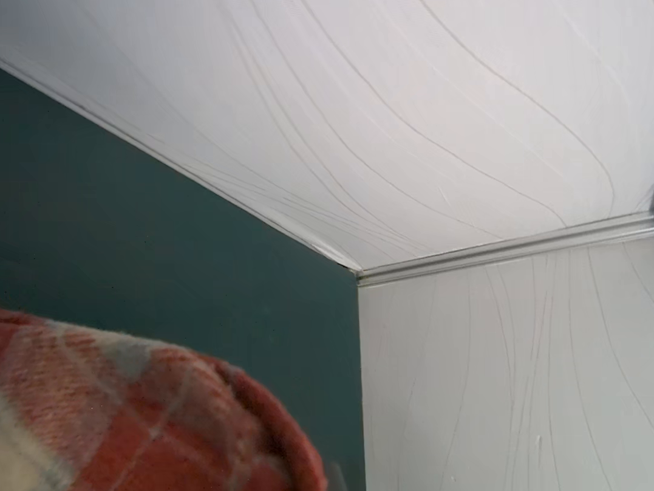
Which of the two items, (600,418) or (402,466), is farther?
(402,466)

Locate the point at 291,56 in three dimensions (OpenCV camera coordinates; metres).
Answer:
(-0.035, -0.165, 0.388)

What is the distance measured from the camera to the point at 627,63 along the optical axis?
404mm

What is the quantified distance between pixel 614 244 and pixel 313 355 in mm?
540

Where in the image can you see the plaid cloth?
[80,465]

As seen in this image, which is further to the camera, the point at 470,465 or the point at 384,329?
the point at 384,329

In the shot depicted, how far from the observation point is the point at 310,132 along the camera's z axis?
0.490 meters

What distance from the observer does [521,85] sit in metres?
0.427

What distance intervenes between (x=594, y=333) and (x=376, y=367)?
0.386 metres

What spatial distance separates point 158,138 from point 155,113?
0.045 m

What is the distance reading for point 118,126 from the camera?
1.509ft

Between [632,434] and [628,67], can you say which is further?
[632,434]

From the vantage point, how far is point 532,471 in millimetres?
677

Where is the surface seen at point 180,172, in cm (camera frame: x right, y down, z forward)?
(-19.4, -8.9, 53.2)

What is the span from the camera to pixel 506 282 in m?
0.794

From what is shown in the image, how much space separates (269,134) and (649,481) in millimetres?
699

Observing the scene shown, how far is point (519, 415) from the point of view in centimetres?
71.3

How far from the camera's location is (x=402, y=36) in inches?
14.64
